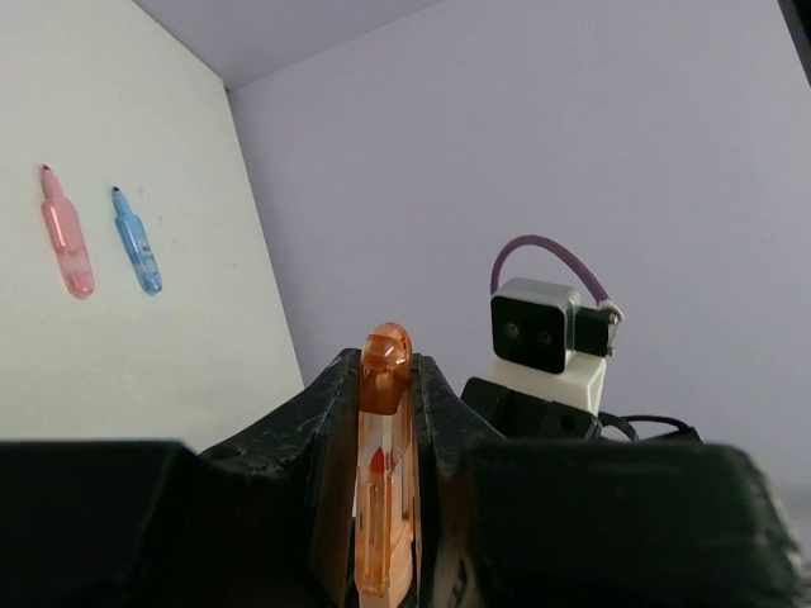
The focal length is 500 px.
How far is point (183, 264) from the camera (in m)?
0.582
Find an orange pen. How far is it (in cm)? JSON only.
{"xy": [384, 525], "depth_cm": 14.6}
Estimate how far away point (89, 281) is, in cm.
42.4
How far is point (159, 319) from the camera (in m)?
0.511
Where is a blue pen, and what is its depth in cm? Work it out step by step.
Pixel: (128, 222)
Endpoints: (115, 187), (156, 292)
Size in the image = √((156 - 115)² + (292 - 187)²) = 113 px
Physical size ≈ 11.3 cm
Distance from the camera = focal length · physical size / size in the image = 500 · 11.3 / 113 = 50.0 cm
